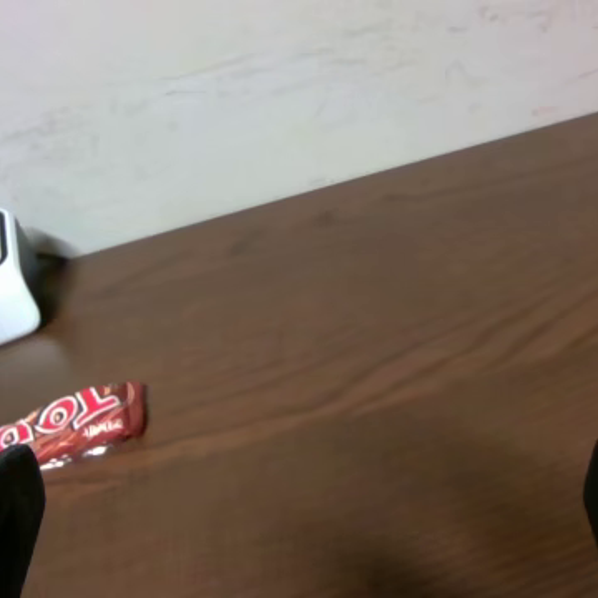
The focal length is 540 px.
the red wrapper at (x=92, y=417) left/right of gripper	left
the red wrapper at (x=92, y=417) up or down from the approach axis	down
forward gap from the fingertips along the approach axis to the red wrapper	8.0 inches
